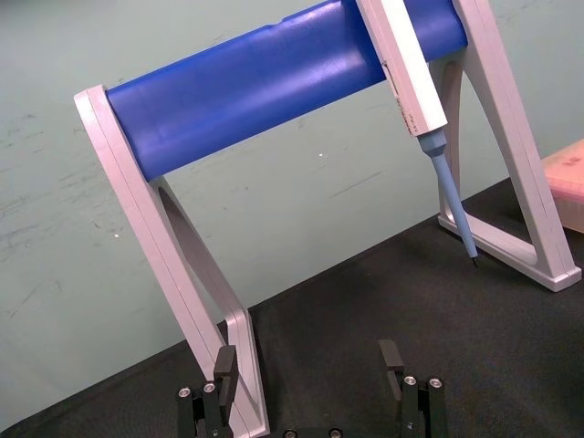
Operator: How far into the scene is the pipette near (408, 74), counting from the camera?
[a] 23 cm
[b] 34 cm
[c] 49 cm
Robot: [a]
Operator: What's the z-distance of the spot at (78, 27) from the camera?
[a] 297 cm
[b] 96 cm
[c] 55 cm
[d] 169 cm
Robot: [c]
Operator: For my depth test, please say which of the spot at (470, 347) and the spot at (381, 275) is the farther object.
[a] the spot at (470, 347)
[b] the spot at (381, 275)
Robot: [b]
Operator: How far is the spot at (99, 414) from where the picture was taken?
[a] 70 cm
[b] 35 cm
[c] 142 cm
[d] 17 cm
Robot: [b]
